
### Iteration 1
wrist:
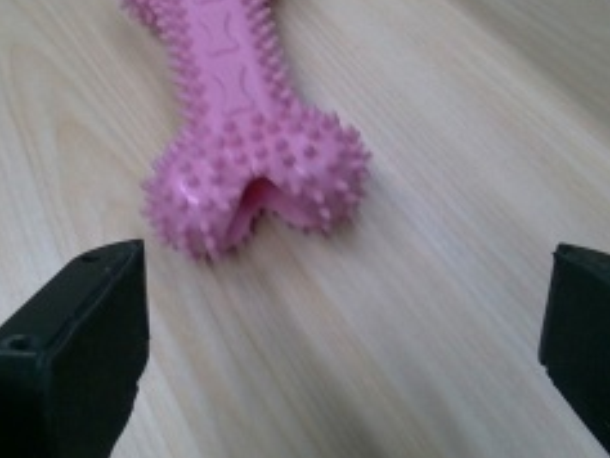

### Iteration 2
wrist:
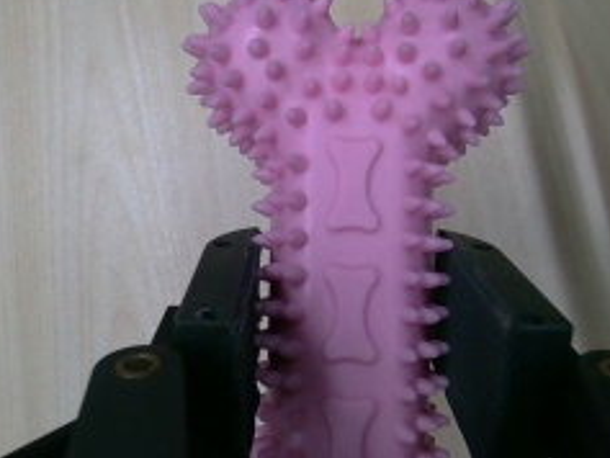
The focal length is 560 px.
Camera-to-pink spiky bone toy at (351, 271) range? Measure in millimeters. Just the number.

74

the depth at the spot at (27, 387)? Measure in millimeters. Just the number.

178

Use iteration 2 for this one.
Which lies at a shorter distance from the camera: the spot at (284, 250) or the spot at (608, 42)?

spot at (284, 250)

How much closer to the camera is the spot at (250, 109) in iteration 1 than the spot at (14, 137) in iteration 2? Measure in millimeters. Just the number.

46

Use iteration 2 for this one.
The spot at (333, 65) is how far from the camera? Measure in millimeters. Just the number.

76

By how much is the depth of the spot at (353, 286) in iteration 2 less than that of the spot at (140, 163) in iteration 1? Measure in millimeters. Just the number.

99

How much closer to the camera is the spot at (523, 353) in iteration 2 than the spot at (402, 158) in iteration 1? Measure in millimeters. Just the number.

102

